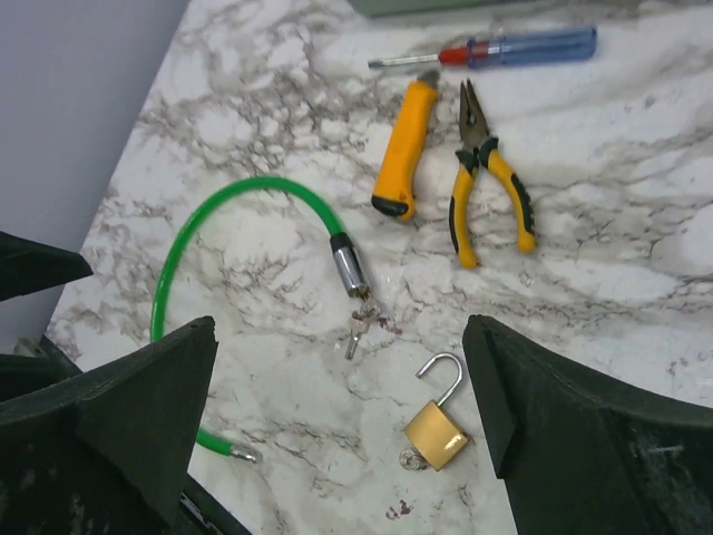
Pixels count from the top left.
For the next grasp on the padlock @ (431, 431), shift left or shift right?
The padlock @ (431, 431)? right.
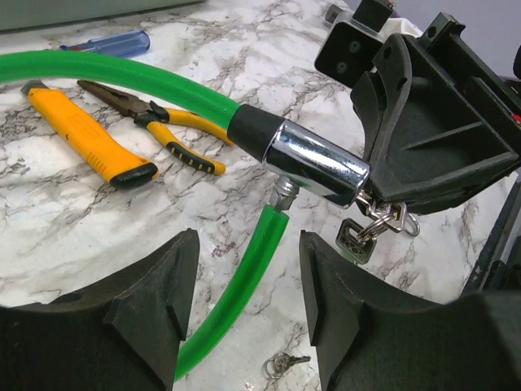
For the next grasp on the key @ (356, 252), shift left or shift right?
The key @ (356, 252)? right.
